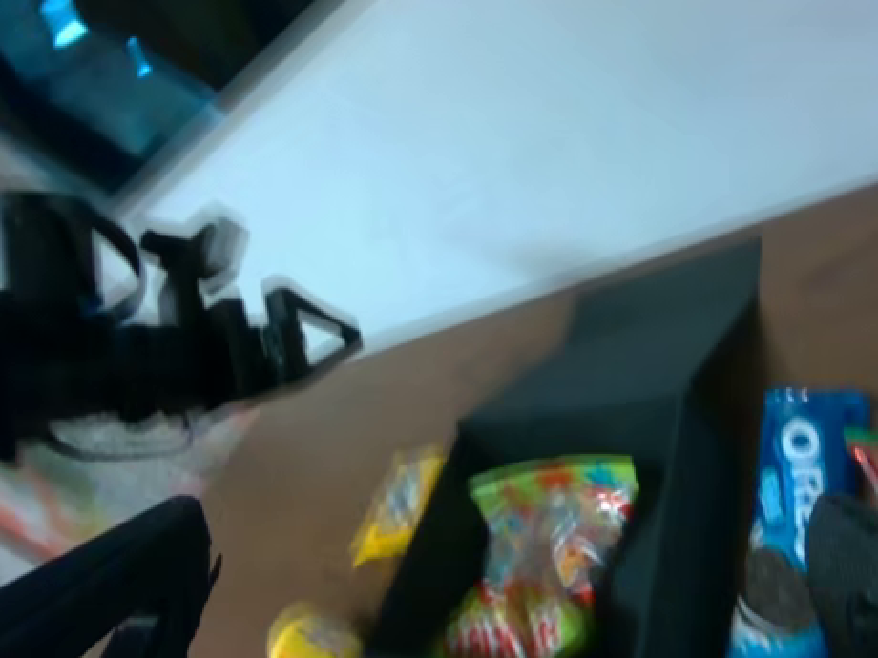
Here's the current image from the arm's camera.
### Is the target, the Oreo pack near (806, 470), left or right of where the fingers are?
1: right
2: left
1

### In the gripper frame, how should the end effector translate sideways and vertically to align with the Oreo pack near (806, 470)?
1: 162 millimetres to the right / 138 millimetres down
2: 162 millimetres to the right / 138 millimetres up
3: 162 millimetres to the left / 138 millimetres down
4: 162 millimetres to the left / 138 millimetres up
1

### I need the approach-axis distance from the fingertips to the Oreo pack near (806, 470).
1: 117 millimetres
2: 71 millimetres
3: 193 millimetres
3

